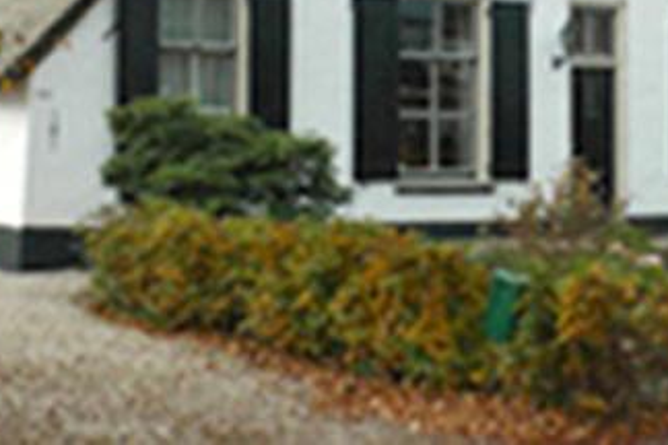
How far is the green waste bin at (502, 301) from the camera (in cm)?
914.8
